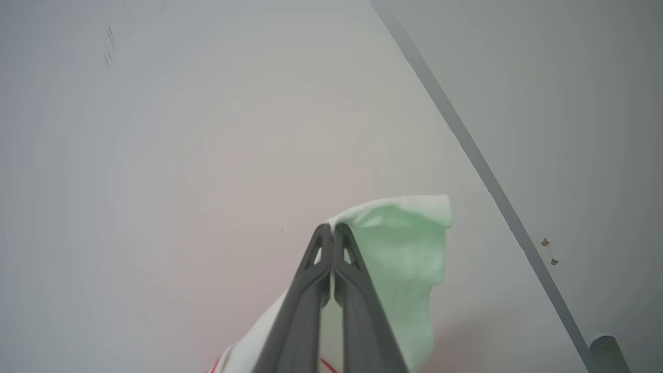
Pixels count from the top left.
Let me know the depth of the grey strip @ (477, 156).
A) 34.6 cm
B) 17.8 cm
Answer: A
Give me the range from the camera to the spot at (143, 28).
A) 34.0 cm
B) 72.7 cm
C) 155.5 cm
Answer: A
the spot at (110, 53) further than 70 cm from cam
A) No
B) Yes
Answer: A
How far into the scene is the spot at (230, 69), counting from the camera?
A) 34.1 cm
B) 61.1 cm
Answer: A
How far into the scene is the spot at (517, 158), counting from the camera?
A) 33.7 cm
B) 19.2 cm
C) 104.0 cm
D) 59.2 cm
Answer: A
